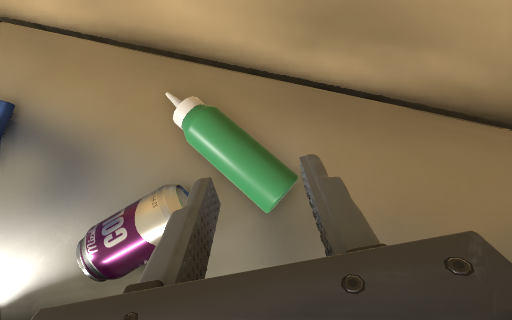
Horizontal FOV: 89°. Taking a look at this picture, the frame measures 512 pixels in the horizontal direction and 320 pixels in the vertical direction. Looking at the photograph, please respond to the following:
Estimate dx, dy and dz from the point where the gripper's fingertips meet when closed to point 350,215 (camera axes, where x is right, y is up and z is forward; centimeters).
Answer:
(3.1, -0.7, -6.1)

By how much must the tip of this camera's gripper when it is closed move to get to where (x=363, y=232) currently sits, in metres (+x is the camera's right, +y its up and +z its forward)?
(0.033, -0.010, -0.069)

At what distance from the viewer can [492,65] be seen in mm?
248

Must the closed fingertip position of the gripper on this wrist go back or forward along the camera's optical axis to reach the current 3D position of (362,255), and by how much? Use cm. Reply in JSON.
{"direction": "back", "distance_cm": 9.2}

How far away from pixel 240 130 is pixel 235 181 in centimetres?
5.8

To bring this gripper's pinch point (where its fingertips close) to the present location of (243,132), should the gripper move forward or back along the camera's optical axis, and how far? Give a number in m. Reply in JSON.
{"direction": "forward", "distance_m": 0.149}

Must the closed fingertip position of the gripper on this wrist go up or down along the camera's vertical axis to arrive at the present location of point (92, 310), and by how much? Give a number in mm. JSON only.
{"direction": "down", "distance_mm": 25}

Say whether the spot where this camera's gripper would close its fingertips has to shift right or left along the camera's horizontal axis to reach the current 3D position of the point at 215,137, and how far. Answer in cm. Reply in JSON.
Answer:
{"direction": "left", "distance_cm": 4.6}

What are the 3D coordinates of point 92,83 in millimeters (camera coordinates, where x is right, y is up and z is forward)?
(-236, 111, 381)

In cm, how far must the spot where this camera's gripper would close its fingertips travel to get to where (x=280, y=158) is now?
18.5

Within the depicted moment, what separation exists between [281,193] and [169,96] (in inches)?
7.35

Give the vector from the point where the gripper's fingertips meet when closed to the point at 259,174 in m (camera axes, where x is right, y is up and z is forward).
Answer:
(0.002, -0.003, 0.125)

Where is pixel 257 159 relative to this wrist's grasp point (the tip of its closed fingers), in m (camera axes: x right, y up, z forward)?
(0.000, 0.013, 0.130)

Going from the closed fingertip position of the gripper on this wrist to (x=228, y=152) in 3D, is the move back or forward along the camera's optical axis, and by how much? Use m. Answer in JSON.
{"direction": "forward", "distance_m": 0.133}

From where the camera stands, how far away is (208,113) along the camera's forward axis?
0.298 metres

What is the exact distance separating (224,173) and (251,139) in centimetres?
4.9

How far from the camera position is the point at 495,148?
312mm

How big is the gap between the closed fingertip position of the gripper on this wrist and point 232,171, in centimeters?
13.7

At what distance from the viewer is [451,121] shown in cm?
32.3

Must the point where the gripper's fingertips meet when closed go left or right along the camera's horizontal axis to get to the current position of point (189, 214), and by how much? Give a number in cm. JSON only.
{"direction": "left", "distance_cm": 3.1}
